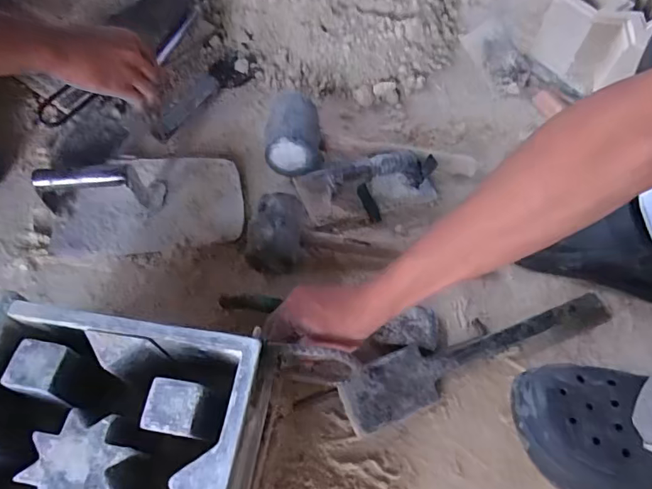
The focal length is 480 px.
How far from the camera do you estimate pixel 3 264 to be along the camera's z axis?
571 mm

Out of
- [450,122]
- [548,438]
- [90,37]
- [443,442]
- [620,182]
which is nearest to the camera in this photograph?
[620,182]

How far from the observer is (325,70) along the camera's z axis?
2.393 ft

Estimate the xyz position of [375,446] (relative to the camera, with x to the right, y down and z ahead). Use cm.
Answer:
(4.9, 19.9, 47.3)

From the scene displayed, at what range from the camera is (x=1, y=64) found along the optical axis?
1.607ft

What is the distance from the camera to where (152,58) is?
597mm

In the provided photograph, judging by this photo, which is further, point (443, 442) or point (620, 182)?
point (443, 442)

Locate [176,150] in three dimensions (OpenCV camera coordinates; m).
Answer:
(-0.199, -0.125, 0.649)

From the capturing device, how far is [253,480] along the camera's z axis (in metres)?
0.450

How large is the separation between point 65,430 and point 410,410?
308 millimetres

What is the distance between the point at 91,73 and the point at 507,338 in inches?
21.65

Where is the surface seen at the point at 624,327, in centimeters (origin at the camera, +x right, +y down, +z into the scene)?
(35.1, 9.8, 56.0)

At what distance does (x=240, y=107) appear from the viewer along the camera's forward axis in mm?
705

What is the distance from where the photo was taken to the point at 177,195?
615mm

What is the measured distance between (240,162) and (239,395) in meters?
0.366

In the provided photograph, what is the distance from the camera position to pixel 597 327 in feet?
1.845

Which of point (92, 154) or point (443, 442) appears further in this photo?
point (92, 154)

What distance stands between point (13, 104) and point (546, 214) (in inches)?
28.72

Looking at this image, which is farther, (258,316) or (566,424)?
(258,316)

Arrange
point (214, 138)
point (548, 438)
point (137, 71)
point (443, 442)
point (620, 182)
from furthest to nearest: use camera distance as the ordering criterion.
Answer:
point (214, 138)
point (137, 71)
point (443, 442)
point (548, 438)
point (620, 182)

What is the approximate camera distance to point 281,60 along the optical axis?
0.724 metres

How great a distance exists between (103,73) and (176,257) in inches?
8.80

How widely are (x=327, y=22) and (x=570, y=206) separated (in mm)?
533
